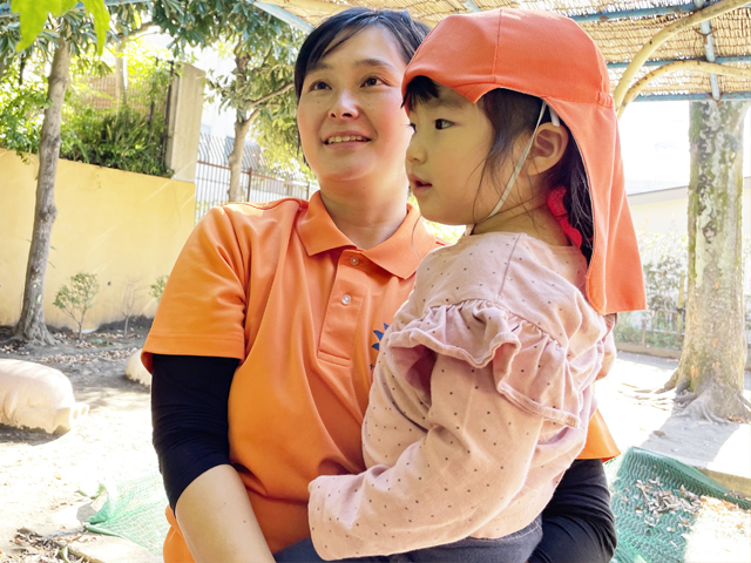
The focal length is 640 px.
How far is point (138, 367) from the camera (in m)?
6.766
